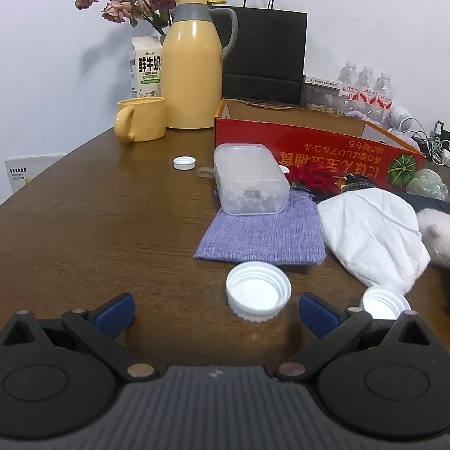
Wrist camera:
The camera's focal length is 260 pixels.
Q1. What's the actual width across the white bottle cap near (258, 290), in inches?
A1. roughly 1.6 inches

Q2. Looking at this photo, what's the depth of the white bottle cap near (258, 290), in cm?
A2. roughly 15.5 centimeters

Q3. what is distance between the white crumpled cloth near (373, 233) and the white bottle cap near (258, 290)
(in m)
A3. roughly 0.113 meters

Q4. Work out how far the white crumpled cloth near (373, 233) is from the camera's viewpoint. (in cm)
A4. roughly 18.5 centimeters

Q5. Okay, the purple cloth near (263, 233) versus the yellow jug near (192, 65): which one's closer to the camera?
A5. the purple cloth

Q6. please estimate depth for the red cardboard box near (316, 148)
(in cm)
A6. roughly 31.4 centimeters

